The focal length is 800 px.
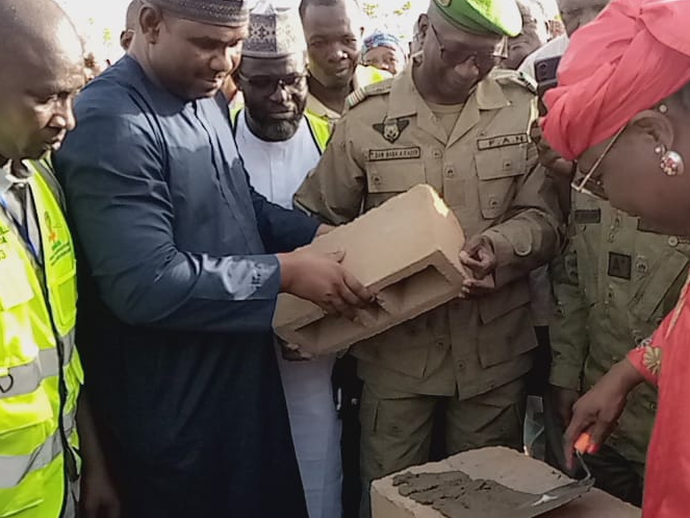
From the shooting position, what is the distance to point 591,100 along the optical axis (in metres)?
1.41

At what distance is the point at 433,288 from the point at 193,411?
0.79m

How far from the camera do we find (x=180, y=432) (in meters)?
2.35

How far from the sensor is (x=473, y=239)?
2.57m

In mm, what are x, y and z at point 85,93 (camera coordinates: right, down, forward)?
(-733, -468, 2258)

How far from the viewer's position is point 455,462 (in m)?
2.25

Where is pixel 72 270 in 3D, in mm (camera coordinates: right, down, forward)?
(-705, 29, 2079)

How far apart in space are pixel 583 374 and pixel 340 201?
3.47 ft

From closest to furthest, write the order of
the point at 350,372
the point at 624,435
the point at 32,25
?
the point at 32,25 → the point at 624,435 → the point at 350,372

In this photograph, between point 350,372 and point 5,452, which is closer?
point 5,452

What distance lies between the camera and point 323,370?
9.43 ft

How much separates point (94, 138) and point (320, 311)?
0.79 metres

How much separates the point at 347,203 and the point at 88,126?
1.06 metres

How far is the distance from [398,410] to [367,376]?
0.16 meters

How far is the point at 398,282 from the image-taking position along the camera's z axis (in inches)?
92.4

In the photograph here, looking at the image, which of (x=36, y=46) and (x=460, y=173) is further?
(x=460, y=173)

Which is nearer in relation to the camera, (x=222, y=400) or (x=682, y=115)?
(x=682, y=115)

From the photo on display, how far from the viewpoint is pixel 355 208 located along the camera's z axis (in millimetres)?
2966

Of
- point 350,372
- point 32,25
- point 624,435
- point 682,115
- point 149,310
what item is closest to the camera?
point 682,115

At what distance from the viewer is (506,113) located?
2779 millimetres

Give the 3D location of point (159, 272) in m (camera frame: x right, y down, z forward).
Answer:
(-0.48, 0.03, 2.09)

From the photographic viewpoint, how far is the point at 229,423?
2420mm

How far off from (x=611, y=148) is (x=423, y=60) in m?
1.43
